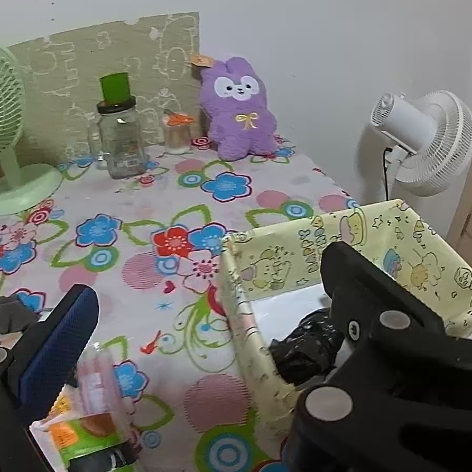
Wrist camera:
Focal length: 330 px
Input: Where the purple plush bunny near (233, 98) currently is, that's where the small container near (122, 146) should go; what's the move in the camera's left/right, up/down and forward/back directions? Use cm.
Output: right by 19.7, up by 9.9, forward by 5.5
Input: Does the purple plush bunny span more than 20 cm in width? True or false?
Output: False
